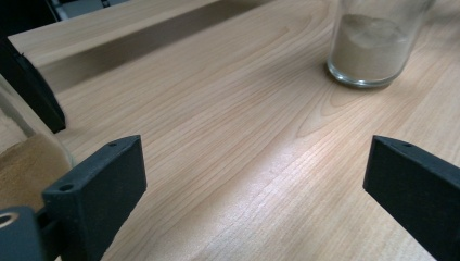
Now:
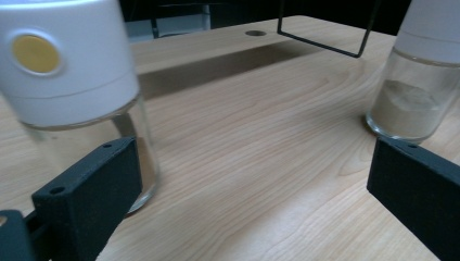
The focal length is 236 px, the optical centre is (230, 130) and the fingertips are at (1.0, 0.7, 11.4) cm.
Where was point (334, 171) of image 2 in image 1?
[291, 133]
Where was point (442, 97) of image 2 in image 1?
[408, 25]
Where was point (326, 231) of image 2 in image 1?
[279, 208]
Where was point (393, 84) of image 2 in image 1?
[352, 19]
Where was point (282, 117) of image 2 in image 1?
[234, 79]
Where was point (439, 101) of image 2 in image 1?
[406, 31]
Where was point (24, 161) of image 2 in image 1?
out of view
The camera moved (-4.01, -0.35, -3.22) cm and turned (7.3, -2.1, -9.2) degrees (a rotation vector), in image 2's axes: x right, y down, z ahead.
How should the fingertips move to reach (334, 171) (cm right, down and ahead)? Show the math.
Same point in image 1: (291, 133)
Lens distortion: small
Without the rotation = (291, 133) rotated by (-7.3, 2.1, 9.2) degrees = (297, 174)
Parallax in x = 297 - 334 = -37 px
Pixels from centre = 297 - 230 = 67 px
Depth = (focal length * move right - pixels from centre * move ahead) / parallax = (236 * (-4.01) - 67 * (-3.22)) / (-37) = (-946.36 - (-215.74)) / (-37) = -730.62 / (-37) = 19.7 cm
Right of the camera = (x - centre x) * depth / focal length = (334 - 230) * 19.7 / 236 = 8.7 cm
Down from the camera = (y - centre y) * depth / focal length = (171 - 130) * 19.7 / 236 = 3.4 cm
Offset = (right, down, depth) - fingertips = (8.7, 3.4, 19.7) - (1.0, 0.7, 11.4) = (7.7, 2.7, 8.3) cm
Between the fingers? no
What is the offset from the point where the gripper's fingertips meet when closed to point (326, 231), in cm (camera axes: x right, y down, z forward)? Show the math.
Same point in image 1: (279, 208)
Lens distortion: small
Without the rotation = (279, 208) rotated by (-7.3, 2.1, 9.2) degrees = (275, 252)
Parallax in x = 275 - 326 = -51 px
Pixels from centre = 275 - 230 = 45 px
Depth = (focal length * move right - pixels from centre * move ahead) / parallax = (236 * (-4.01) - 45 * (-3.22)) / (-51) = (-946.36 - (-144.9)) / (-51) = -801.46 / (-51) = 15.7 cm
Right of the camera = (x - centre x) * depth / focal length = (326 - 230) * 15.7 / 236 = 6.4 cm
Down from the camera = (y - centre y) * depth / focal length = (231 - 130) * 15.7 / 236 = 6.7 cm
Offset = (right, down, depth) - fingertips = (6.4, 6.7, 15.7) - (1.0, 0.7, 11.4) = (5.4, 6.0, 4.3) cm
Between the fingers? no
